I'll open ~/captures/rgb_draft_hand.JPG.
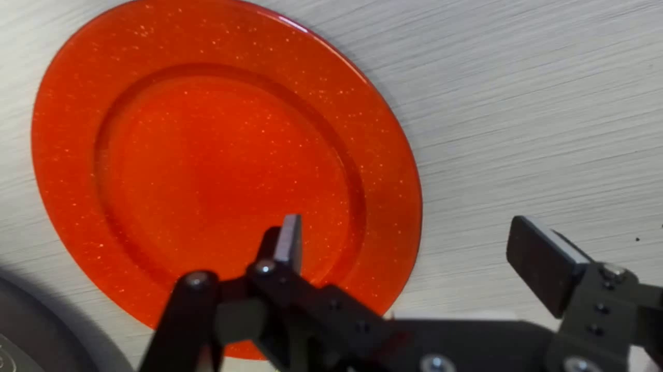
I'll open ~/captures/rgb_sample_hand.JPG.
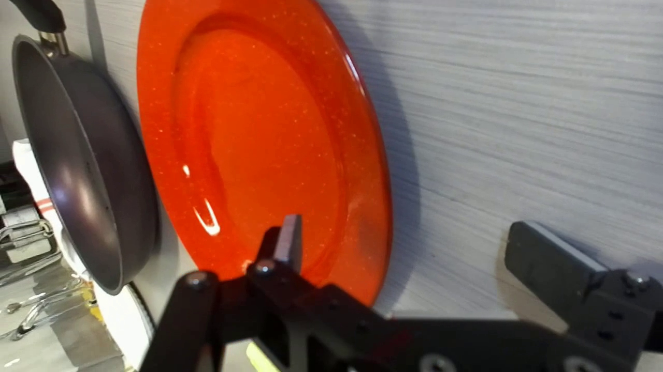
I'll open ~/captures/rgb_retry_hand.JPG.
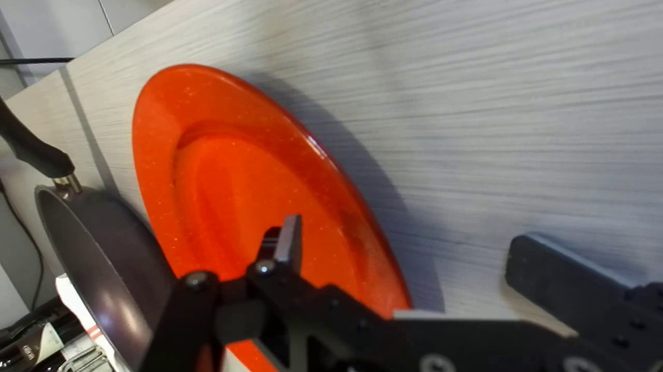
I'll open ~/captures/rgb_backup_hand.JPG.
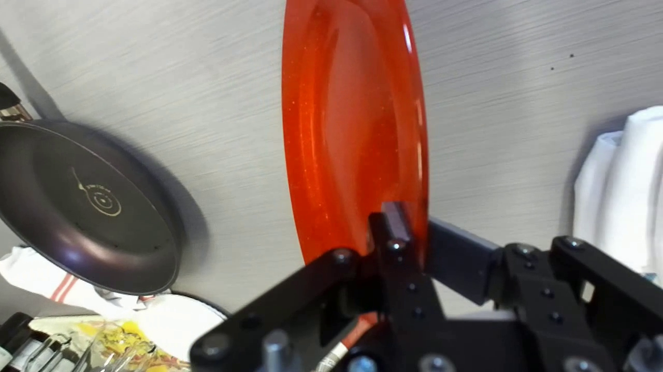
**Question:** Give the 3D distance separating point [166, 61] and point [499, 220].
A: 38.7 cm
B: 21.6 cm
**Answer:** A

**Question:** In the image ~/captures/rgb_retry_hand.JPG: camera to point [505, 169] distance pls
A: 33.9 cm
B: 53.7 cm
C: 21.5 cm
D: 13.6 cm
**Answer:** D

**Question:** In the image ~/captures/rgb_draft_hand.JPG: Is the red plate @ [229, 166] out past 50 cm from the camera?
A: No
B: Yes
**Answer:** A

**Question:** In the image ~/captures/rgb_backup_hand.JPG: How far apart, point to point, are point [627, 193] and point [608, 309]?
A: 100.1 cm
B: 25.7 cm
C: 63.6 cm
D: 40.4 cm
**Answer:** B

